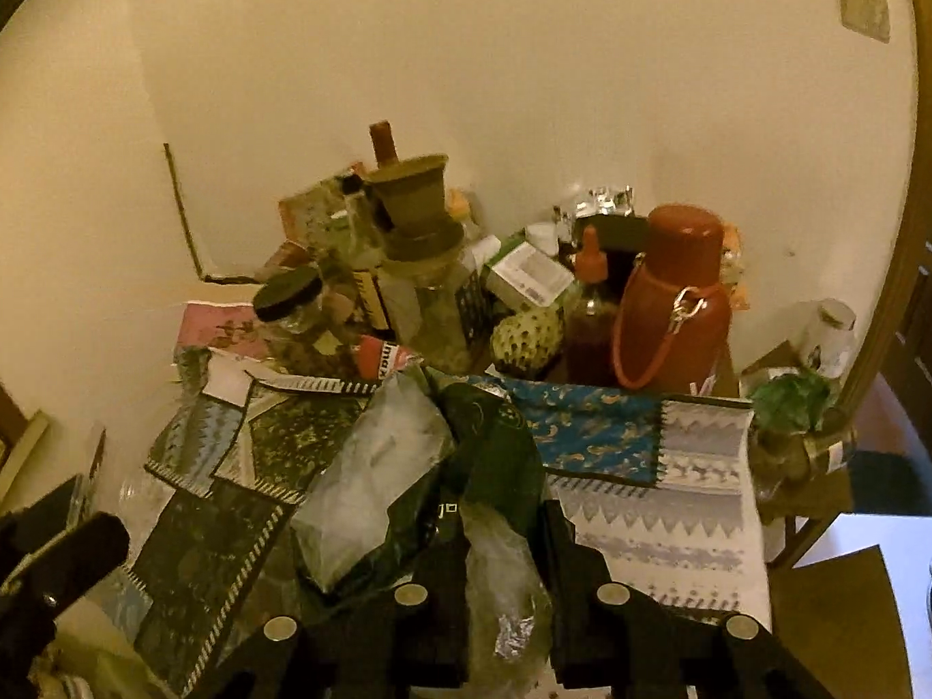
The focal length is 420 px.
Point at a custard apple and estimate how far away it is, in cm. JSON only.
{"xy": [526, 331], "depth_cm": 43.0}
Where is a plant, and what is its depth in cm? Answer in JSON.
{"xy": [792, 403], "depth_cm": 51.1}
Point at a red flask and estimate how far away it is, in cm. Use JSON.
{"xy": [673, 294], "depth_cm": 30.8}
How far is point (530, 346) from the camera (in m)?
0.425
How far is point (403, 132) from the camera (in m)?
0.552
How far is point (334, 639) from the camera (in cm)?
6.7
